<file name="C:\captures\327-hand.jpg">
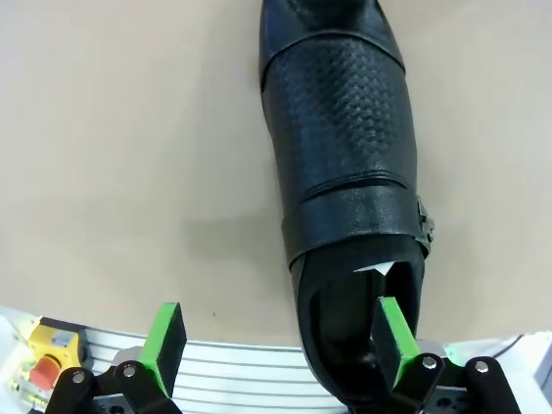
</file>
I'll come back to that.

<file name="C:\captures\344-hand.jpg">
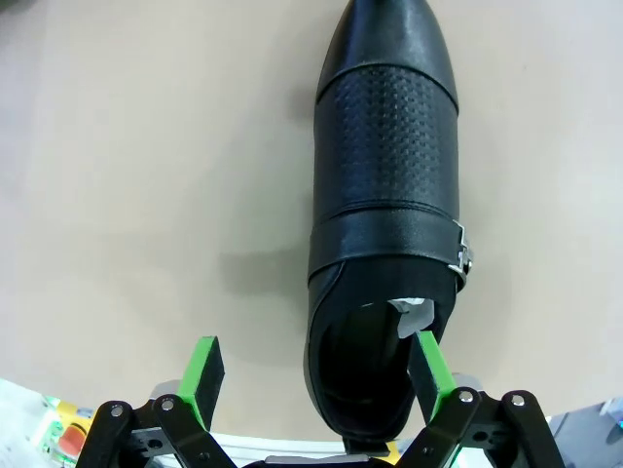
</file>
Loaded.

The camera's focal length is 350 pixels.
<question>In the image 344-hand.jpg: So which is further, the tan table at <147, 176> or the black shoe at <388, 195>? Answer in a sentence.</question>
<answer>The tan table is deeper.</answer>
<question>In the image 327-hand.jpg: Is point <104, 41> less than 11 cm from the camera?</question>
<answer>no</answer>
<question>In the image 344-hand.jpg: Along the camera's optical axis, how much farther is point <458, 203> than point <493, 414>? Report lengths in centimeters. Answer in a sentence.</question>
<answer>That's about 8.0 cm.</answer>
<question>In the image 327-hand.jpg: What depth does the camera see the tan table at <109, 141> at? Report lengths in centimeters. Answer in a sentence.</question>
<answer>That's 22.1 cm.</answer>
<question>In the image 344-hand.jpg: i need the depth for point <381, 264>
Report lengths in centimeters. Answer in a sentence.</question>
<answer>The depth is 14.4 cm.</answer>
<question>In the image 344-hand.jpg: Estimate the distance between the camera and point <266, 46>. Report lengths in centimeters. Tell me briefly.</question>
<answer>Maybe 19.6 cm.</answer>
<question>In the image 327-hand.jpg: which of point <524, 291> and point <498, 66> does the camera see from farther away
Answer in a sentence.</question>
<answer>That's point <524, 291>.</answer>
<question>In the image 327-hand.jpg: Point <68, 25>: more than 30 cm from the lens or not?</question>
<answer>no</answer>
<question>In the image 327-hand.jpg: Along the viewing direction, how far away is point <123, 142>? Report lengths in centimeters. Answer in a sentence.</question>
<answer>It's 22.2 cm away.</answer>
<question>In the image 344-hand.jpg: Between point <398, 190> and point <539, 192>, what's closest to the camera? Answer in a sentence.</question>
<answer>Pretty sure it's point <398, 190>.</answer>
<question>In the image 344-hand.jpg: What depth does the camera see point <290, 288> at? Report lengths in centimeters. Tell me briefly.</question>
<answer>Approximately 24.6 cm.</answer>
